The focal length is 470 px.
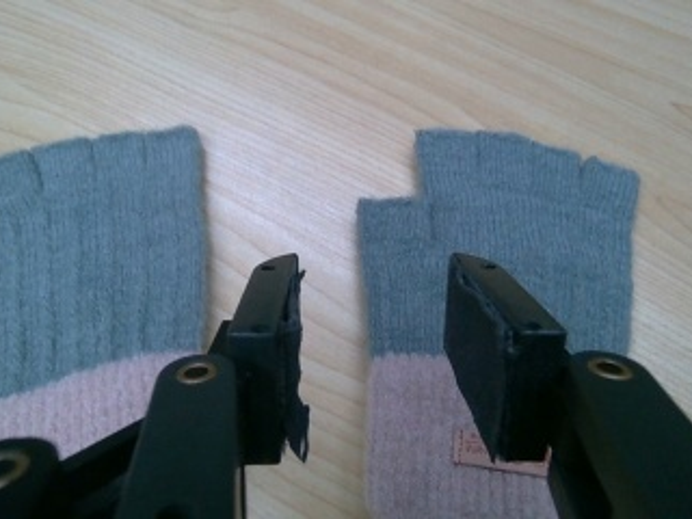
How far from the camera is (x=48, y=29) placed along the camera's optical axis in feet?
0.77

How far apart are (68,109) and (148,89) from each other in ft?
0.12

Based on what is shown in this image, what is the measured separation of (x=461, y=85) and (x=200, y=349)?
6.65 inches

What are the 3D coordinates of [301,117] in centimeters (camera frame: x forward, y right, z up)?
(21.6, -2.1, 6.5)

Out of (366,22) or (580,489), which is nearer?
(580,489)

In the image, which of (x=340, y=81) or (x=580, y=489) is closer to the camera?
(x=580, y=489)

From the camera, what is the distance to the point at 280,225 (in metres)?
0.19

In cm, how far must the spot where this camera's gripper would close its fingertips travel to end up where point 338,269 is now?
7.5

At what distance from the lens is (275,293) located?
0.282 feet

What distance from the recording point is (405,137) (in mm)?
214

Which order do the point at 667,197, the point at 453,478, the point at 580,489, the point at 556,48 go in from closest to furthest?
the point at 580,489
the point at 453,478
the point at 667,197
the point at 556,48

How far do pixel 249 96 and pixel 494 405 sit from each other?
0.622 ft

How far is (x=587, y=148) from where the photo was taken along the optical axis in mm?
215

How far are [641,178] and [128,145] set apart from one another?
22.7 cm

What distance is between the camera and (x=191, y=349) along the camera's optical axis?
0.563 ft

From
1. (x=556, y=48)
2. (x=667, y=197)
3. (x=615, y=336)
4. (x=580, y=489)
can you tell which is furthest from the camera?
(x=556, y=48)

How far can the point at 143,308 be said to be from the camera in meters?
0.18

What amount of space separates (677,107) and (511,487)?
194 millimetres

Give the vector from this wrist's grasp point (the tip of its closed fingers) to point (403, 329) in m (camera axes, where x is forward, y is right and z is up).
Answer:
(0.060, 0.015, -0.019)

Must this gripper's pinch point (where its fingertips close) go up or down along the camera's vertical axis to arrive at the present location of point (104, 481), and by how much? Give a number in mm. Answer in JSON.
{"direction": "down", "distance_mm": 23}

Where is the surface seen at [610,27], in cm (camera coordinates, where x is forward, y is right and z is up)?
(24.5, 13.7, 12.0)

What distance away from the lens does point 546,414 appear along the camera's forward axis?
0.07m

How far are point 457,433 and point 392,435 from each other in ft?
0.07

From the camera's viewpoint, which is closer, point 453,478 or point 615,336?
point 453,478

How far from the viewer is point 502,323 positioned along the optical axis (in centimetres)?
7.3

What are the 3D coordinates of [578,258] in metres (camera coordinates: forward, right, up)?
(0.191, 0.094, 0.000)

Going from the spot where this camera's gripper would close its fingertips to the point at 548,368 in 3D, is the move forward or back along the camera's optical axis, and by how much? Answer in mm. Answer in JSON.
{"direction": "back", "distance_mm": 42}
